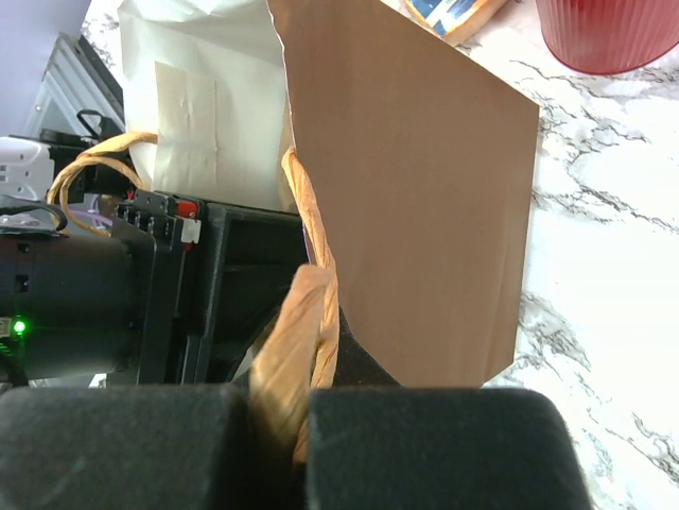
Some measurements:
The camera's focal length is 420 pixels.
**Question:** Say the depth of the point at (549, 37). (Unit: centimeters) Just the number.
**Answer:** 31.3

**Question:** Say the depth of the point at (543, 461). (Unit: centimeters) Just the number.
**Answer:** 3.0

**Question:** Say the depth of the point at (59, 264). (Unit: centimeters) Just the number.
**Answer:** 14.5

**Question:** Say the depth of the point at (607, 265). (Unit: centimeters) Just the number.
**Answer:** 32.5

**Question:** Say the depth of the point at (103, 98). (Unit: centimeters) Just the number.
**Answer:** 63.9

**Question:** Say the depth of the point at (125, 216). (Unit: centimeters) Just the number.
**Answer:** 18.9

